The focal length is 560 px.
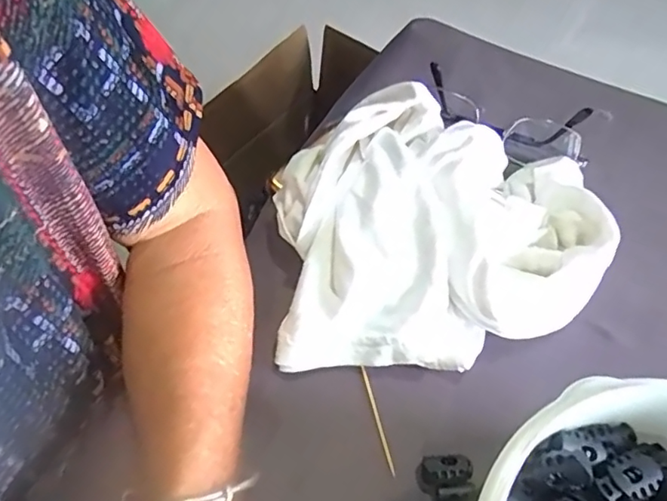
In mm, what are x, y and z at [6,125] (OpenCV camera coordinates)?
(-124, -47, 212)

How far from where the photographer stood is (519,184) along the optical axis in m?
0.366

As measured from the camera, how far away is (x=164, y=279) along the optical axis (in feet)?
0.924

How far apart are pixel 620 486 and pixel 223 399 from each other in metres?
0.170

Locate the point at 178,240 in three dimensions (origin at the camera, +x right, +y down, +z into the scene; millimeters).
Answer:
(-79, -5, 287)

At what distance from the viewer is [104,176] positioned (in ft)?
0.819

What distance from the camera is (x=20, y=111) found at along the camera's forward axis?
0.207 metres

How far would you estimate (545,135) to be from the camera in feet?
1.296

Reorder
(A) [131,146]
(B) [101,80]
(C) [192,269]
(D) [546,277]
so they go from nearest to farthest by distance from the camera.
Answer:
1. (B) [101,80]
2. (A) [131,146]
3. (C) [192,269]
4. (D) [546,277]

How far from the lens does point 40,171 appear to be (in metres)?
0.232

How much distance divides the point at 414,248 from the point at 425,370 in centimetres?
6.8

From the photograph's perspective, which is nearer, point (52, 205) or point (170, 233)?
point (52, 205)

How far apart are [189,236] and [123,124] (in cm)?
6.7

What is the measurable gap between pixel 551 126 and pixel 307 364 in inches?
9.37

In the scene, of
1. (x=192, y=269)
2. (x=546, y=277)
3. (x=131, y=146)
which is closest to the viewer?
(x=131, y=146)

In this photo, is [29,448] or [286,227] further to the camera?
[286,227]

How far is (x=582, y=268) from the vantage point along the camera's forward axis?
0.308 meters

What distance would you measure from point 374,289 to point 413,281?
0.069ft

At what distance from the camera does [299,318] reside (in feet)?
0.970

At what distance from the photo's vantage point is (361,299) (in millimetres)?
298

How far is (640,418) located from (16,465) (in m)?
0.280

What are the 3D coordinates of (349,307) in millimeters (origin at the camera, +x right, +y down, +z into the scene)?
(9, 30, 299)

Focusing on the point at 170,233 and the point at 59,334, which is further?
the point at 170,233
